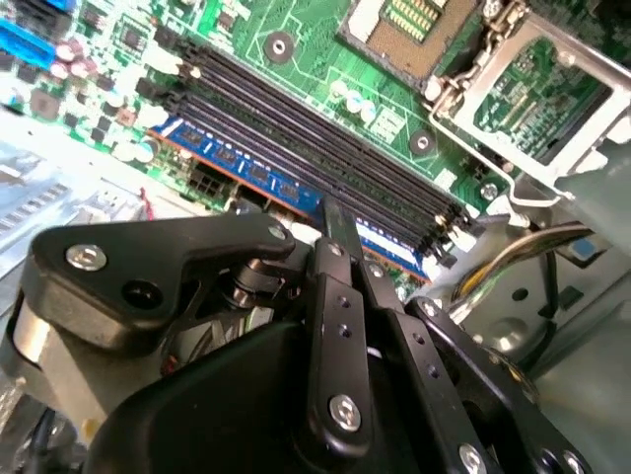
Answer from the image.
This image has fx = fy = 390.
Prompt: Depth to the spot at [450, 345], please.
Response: 105 millimetres

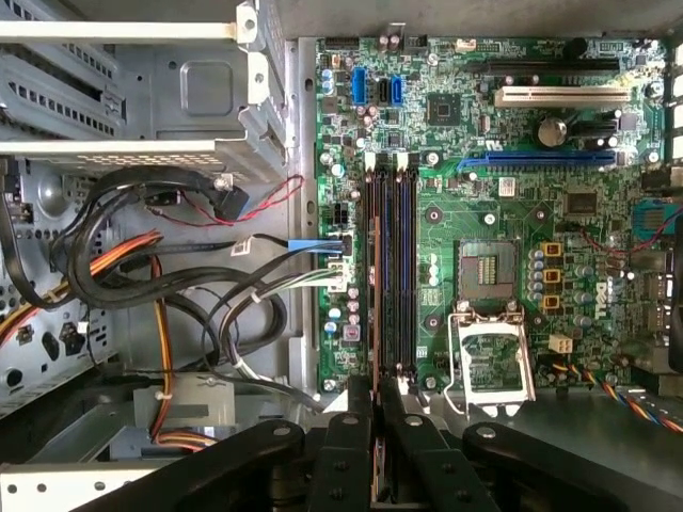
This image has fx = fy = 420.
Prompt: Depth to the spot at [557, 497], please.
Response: 88 millimetres

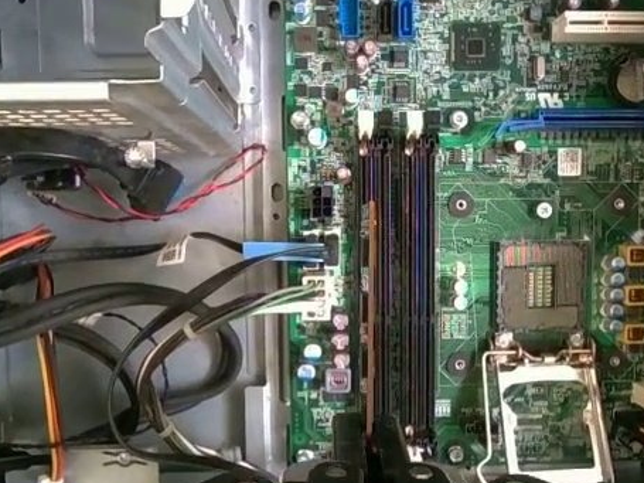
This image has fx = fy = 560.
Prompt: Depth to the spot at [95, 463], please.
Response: 215 millimetres

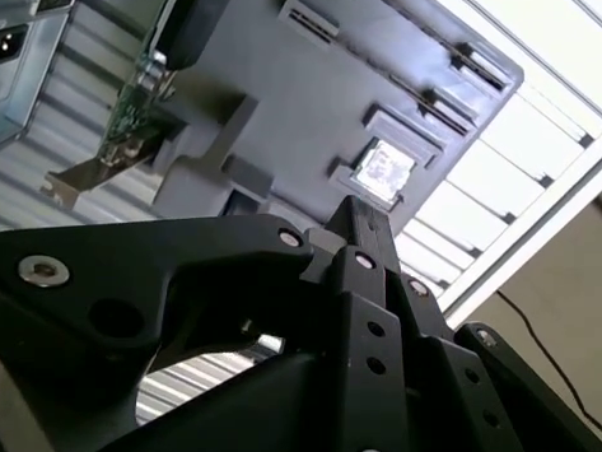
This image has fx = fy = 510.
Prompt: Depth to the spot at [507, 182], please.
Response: 373 millimetres

